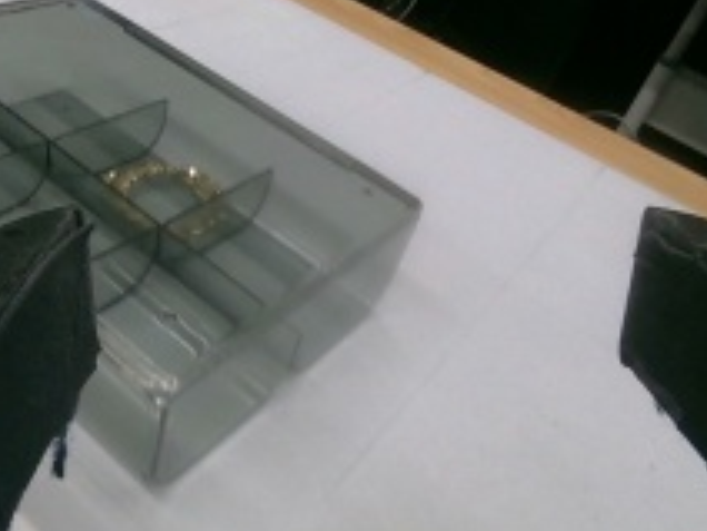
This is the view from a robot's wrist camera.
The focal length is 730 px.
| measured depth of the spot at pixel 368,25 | 53.7 centimeters. |
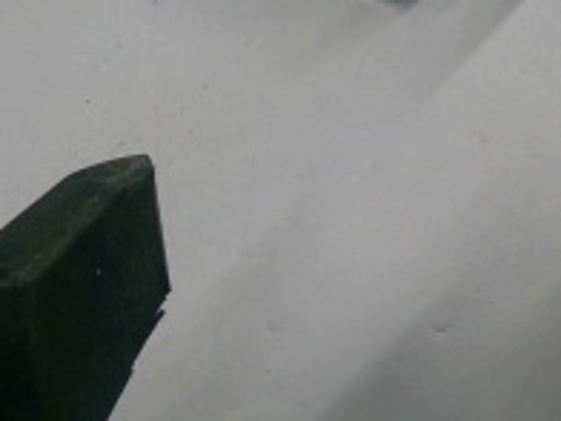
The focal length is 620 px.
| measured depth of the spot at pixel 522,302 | 11.5 centimeters. |
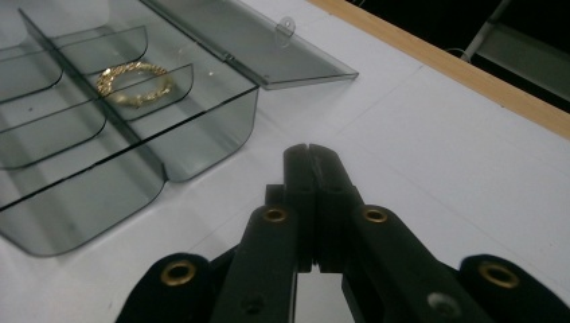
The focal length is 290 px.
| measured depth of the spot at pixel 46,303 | 11.7 centimeters. |
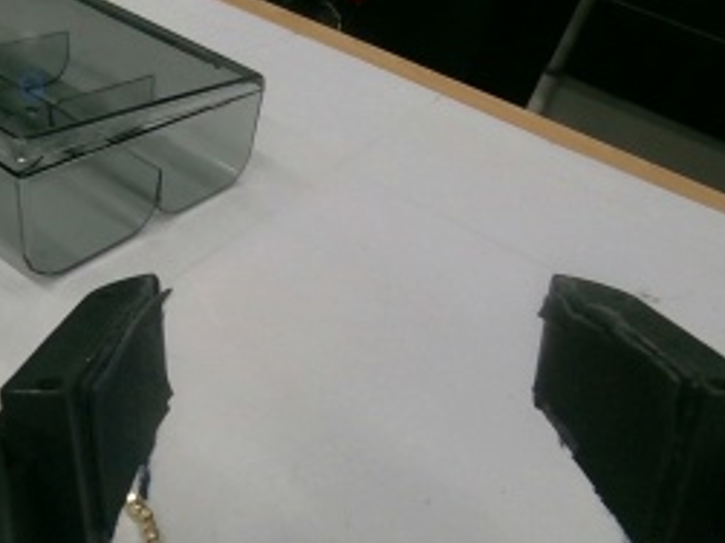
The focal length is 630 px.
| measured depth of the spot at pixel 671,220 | 37.9 centimeters. |
